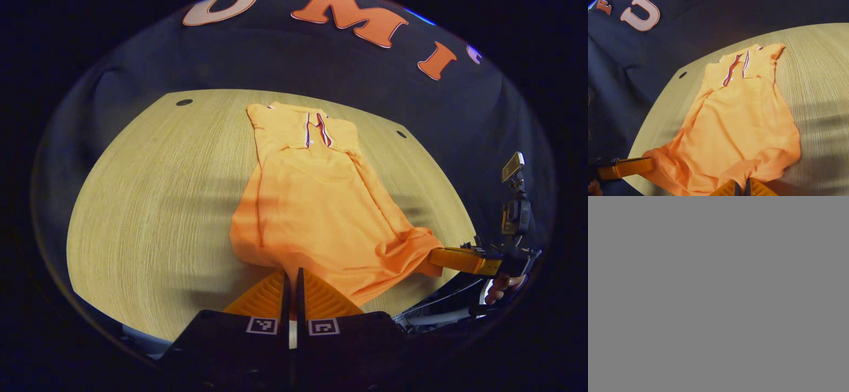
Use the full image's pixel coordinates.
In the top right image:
Question: Which sits closer to the camera, the spot at pixel column 748, row 68 or the shirt seen at column 735, row 127, in this frame?
Answer: the shirt seen at column 735, row 127

Question: please estimate depth for the spot at pixel column 794, row 34
Answer: about 43.2 cm

Question: Give an estimate of the distance between the spot at pixel column 688, row 185 and the shirt seen at column 735, row 127.
Answer: about 13.0 cm

Question: Is it the case that the spot at pixel column 712, row 121 is closer to the camera than the spot at pixel column 717, row 146?
Answer: no

Question: Check whether the distance from the camera to the spot at pixel column 780, row 182 exceeds 8 cm.
Answer: yes

Question: Compute the depth of the spot at pixel column 688, row 185 in camera coordinates.
Answer: about 17.3 cm

